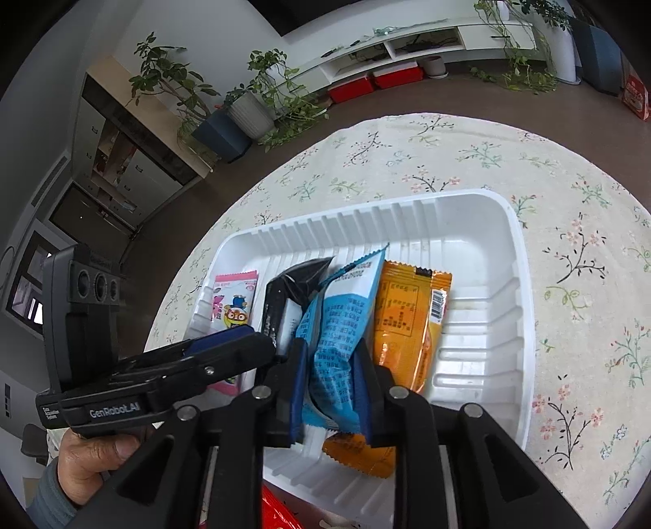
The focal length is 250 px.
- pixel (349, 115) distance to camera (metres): 1.377
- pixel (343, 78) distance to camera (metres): 1.338
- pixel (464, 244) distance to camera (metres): 0.149
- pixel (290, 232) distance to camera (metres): 0.216
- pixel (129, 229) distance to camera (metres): 3.692
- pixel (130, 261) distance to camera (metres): 3.141
